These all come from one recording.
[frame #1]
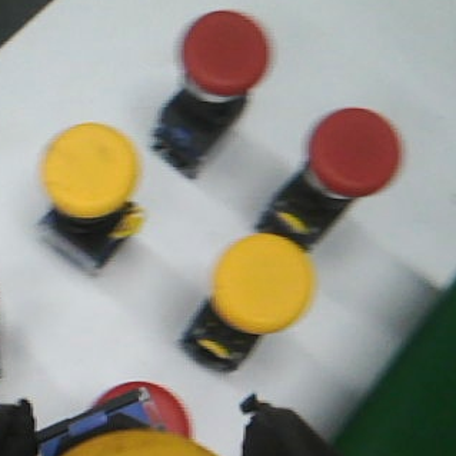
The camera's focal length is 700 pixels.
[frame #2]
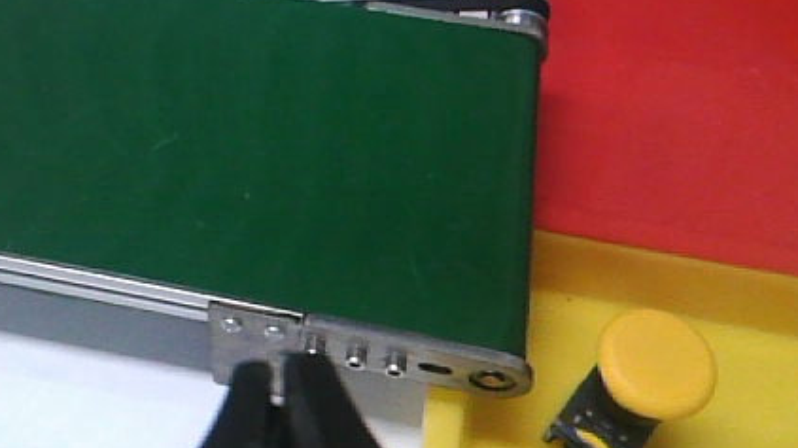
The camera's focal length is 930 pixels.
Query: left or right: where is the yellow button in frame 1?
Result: left
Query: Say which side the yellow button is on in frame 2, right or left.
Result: right
